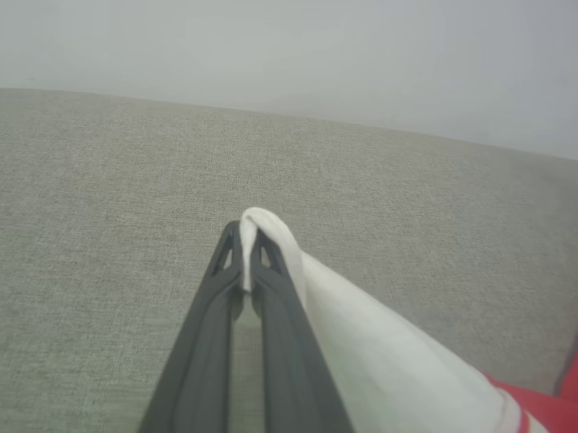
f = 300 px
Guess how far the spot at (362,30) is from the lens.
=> 17.6 in.
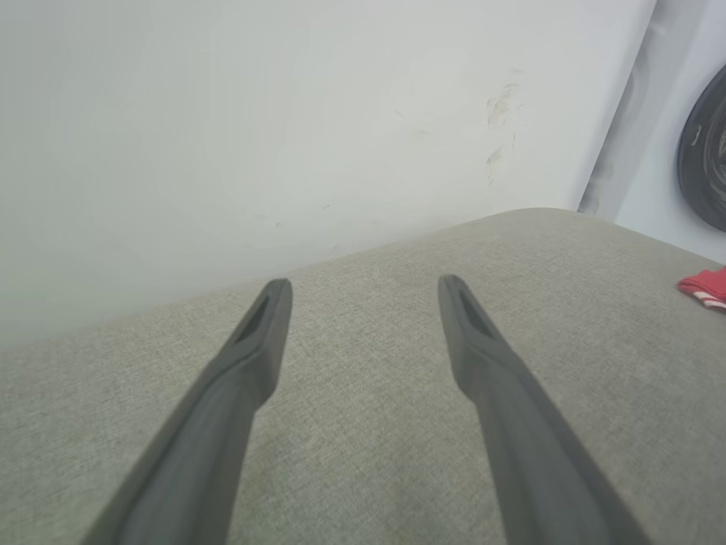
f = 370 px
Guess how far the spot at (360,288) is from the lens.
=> 11.0 in.
